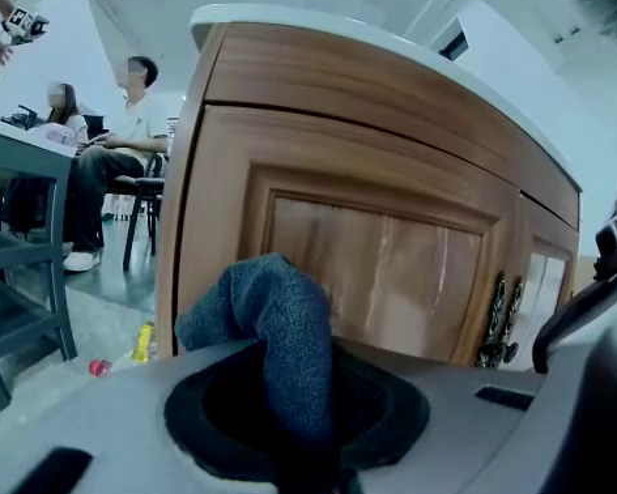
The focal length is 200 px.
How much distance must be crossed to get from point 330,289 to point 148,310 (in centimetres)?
63.5

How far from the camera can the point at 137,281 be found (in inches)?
25.22

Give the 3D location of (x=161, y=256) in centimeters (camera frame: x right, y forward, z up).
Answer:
(-8.4, 9.6, -0.6)

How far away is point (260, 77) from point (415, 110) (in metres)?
0.105

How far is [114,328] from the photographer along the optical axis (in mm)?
440

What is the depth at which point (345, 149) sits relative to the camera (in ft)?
0.357

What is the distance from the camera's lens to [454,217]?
13.0 cm

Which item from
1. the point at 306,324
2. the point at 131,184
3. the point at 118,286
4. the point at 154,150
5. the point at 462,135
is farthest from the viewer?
the point at 154,150

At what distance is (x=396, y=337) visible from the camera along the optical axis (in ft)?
0.449

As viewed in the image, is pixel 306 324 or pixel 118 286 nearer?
pixel 306 324

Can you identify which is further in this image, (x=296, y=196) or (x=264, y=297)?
(x=296, y=196)

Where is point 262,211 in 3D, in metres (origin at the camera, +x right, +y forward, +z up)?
(-0.026, 0.109, 0.021)

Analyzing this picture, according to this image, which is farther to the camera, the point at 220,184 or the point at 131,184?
the point at 131,184

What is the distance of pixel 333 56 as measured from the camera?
0.098m

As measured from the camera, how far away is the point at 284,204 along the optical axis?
0.113 m

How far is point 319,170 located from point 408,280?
0.096 m

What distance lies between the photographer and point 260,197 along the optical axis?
107mm

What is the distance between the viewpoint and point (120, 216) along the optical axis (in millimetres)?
2919

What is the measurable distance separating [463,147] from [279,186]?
0.143 meters

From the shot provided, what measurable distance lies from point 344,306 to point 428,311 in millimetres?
71

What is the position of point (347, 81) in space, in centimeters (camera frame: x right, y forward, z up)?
(2.7, 10.2, 10.5)

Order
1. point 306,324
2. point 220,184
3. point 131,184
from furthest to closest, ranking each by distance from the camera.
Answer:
point 131,184 → point 220,184 → point 306,324
